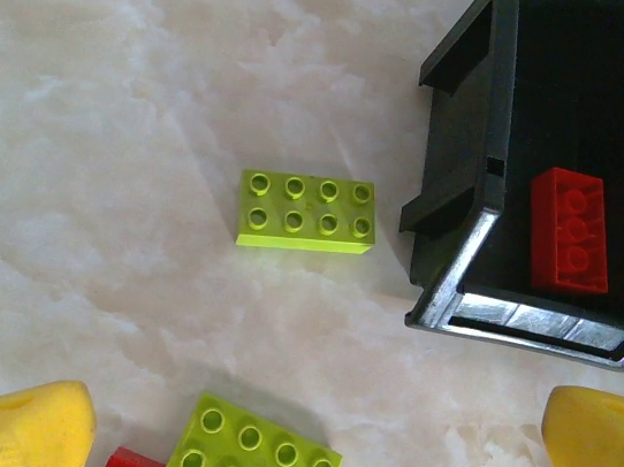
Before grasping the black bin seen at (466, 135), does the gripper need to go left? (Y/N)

N

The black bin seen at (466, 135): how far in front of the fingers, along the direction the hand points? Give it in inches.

Still 5.2 inches.

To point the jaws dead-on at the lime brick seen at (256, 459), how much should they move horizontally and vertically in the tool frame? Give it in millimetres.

You'd move 24 millimetres left and 82 millimetres down.

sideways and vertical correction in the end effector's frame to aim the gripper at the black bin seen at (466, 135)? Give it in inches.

Go 2.6 inches right and 1.1 inches up.

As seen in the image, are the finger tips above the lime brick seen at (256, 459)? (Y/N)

Y.

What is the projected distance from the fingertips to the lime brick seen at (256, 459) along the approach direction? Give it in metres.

About 0.052 metres.

